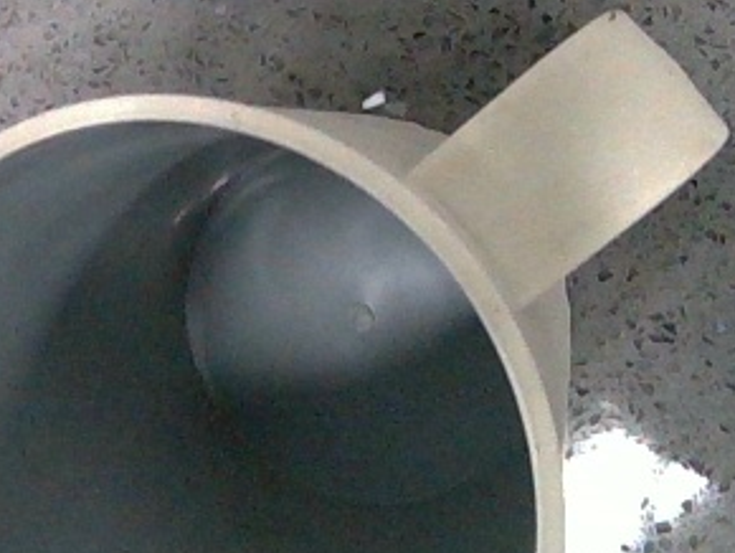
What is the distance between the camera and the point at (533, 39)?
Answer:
Around 184 millimetres
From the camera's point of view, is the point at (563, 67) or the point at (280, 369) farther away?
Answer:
The point at (280, 369)
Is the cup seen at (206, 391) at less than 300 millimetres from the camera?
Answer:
Yes
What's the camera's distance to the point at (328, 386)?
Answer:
Around 202 millimetres
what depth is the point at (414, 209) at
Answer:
Around 95 millimetres
